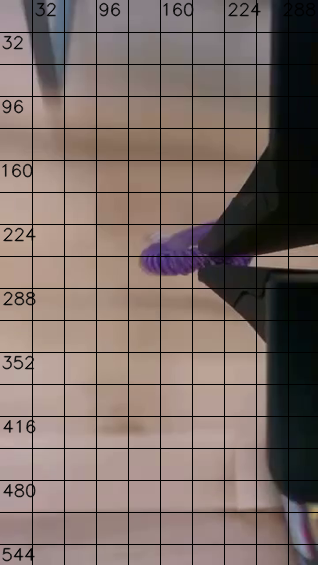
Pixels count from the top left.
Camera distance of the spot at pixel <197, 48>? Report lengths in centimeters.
The camera is 27.9 centimeters from the spot at pixel <197, 48>.
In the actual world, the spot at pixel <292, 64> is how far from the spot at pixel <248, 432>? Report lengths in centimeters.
My estimate is 20.7 centimeters.
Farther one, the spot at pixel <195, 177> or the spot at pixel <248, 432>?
The spot at pixel <195, 177>.
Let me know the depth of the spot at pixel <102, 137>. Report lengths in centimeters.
I'd estimate 23.4 centimeters.
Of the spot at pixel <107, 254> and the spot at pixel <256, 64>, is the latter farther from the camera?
Yes
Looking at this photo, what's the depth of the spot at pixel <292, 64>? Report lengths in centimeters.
It's roughly 3.6 centimeters from the lens.
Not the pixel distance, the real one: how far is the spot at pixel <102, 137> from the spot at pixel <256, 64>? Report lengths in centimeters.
It's about 18.6 centimeters.
